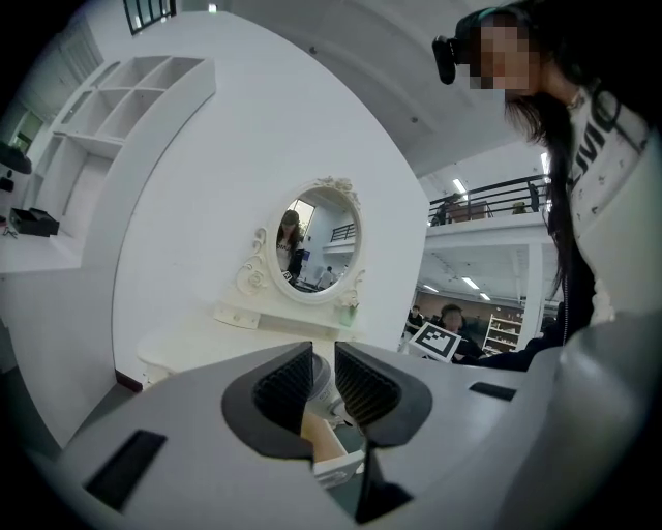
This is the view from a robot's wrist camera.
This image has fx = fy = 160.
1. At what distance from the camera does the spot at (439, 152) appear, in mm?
3239 millimetres.
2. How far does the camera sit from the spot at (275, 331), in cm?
62.5 centimetres.
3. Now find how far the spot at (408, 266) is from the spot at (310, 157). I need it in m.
0.987 metres.
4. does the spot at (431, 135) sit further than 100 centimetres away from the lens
Yes.
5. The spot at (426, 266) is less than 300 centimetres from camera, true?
No.
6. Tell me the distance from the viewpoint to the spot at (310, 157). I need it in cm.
75.1 centimetres.
